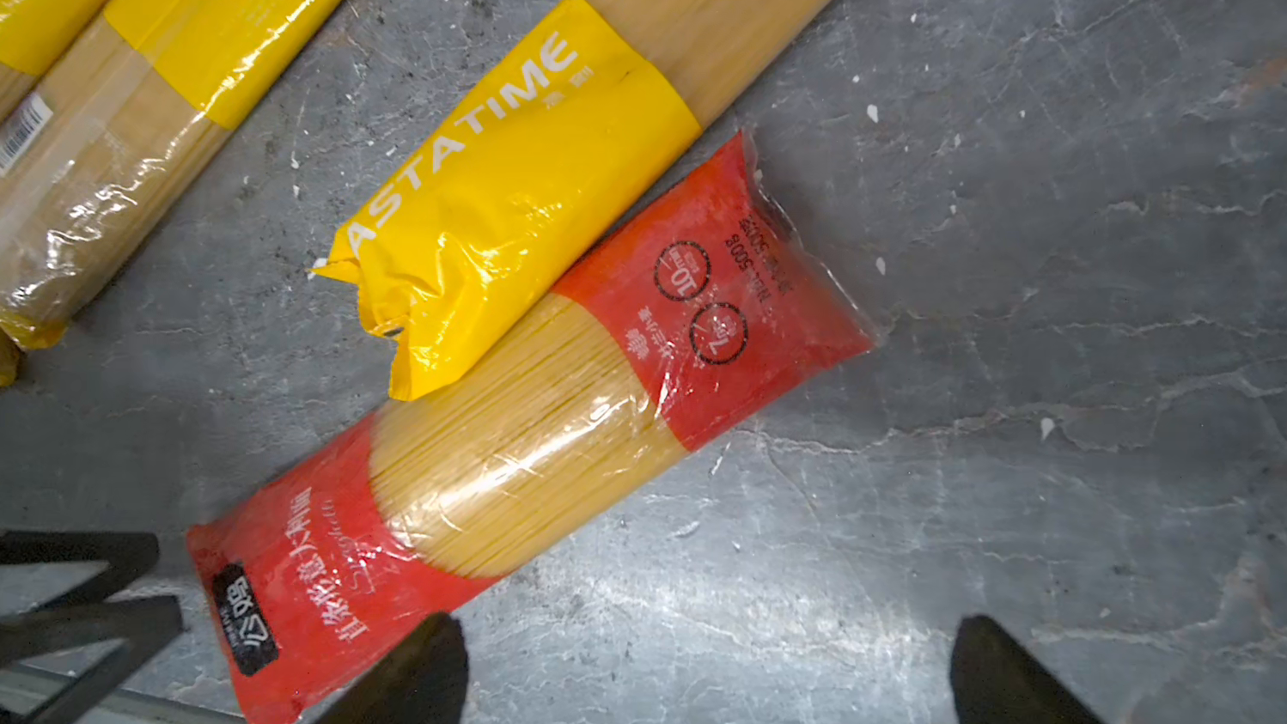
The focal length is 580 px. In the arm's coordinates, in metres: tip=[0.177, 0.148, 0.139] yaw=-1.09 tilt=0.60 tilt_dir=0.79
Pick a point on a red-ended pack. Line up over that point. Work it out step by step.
Red-ended pack: at (698, 315)
Going straight down, the gripper lands at: (777, 485)
Error right in the picture ~ -0.024 m
Error up in the picture ~ 0.059 m
Picture right, in the arm's axes = (cos(yaw), sin(yaw)) = (cos(-1.09), sin(-1.09)) = (0.462, -0.887)
Picture up, in the arm's axes = (-sin(yaw), cos(yaw)) = (0.887, 0.462)
Move = error right * picture right + error up * picture up = -0.024 * (0.462, -0.887) + 0.059 * (0.887, 0.462) = (0.041, 0.049) m
Goal = tip + move = (0.177, 0.148) + (0.041, 0.049) = (0.218, 0.197) m
Distance to move = sqrt(0.041**2 + 0.049**2) = 0.064 m
Lined up before moving (within 0.02 m)? 0.064 >= 0.02, so no
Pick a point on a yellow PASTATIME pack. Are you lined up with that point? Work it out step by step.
Yellow PASTATIME pack: at (567, 132)
Going straight down, the gripper lands at: (777, 485)
Error right in the picture ~ -0.076 m
Error up in the picture ~ 0.127 m
Picture right, in the arm's axes = (cos(yaw), sin(yaw)) = (cos(-1.09), sin(-1.09)) = (0.462, -0.887)
Picture up, in the arm's axes = (-sin(yaw), cos(yaw)) = (0.887, 0.462)
Move = error right * picture right + error up * picture up = -0.076 * (0.462, -0.887) + 0.127 * (0.887, 0.462) = (0.078, 0.126) m
Goal = tip + move = (0.177, 0.148) + (0.078, 0.126) = (0.255, 0.274) m
Distance to move = sqrt(0.078**2 + 0.126**2) = 0.148 m
Lined up (within 0.02 m)? 0.148 >= 0.02, so no
